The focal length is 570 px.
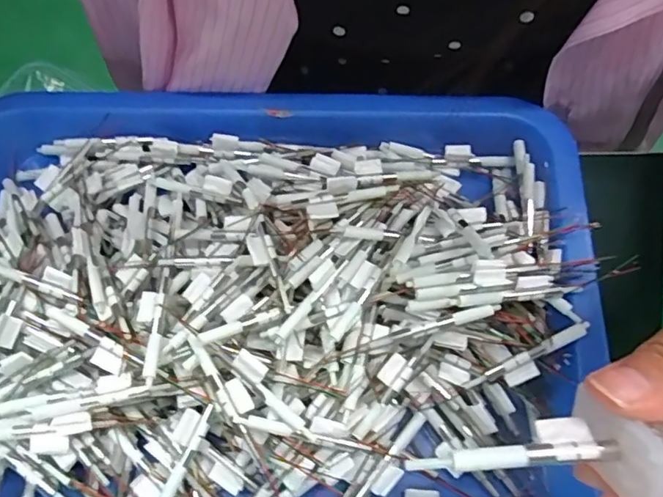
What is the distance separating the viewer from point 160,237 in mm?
293

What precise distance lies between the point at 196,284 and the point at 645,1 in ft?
0.743

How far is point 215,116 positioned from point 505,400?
0.207m

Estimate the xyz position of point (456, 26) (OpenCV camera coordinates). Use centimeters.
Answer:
(5.7, -10.1, 26.1)

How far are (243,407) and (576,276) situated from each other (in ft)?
0.525

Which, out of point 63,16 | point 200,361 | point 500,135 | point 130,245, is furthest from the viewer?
point 63,16

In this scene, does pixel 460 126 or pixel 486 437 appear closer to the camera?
pixel 486 437

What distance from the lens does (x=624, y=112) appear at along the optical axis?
0.308m

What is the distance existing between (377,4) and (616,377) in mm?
184

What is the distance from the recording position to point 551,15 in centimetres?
25.0

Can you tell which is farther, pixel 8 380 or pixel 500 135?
pixel 500 135

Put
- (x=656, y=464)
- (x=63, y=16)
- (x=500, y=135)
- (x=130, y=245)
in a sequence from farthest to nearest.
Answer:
(x=63, y=16) > (x=500, y=135) > (x=130, y=245) > (x=656, y=464)

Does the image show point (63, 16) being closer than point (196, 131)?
No

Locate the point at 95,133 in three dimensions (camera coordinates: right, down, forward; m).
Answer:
(-0.129, -0.063, 0.314)

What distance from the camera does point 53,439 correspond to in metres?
0.240

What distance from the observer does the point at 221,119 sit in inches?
12.34

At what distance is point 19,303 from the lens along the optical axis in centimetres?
27.0

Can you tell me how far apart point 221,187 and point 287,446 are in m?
0.130

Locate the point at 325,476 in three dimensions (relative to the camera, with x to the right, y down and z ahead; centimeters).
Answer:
(-0.2, 9.8, 24.6)

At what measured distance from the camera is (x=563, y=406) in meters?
0.254

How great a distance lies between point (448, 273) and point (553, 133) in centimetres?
10.3

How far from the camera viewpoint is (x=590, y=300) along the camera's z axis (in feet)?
0.847

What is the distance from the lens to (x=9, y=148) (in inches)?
12.71
